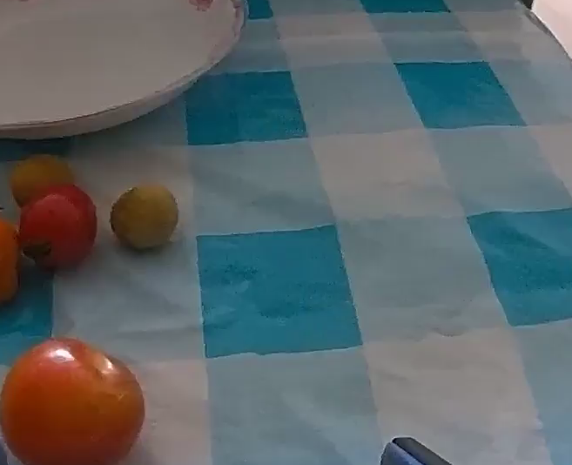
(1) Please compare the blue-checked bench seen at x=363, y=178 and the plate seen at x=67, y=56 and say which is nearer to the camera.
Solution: the blue-checked bench
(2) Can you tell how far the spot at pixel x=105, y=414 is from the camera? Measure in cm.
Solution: 16.9 cm
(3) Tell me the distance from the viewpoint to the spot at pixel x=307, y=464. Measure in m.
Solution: 0.191 m
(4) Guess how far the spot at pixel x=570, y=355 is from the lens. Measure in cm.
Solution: 22.0 cm
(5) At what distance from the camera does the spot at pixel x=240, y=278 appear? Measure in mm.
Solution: 240 mm
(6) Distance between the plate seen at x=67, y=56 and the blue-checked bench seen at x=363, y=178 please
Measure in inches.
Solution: 6.9 in
